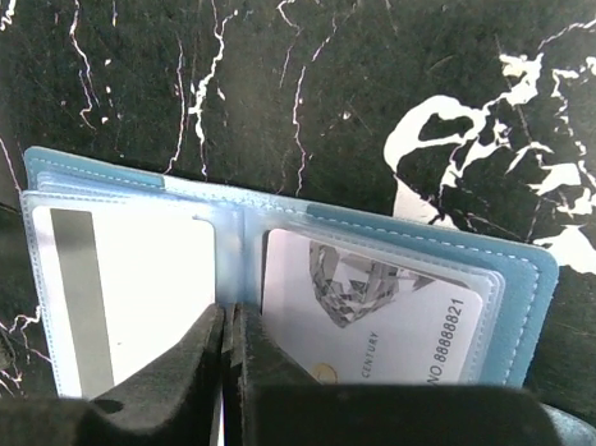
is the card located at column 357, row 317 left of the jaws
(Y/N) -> N
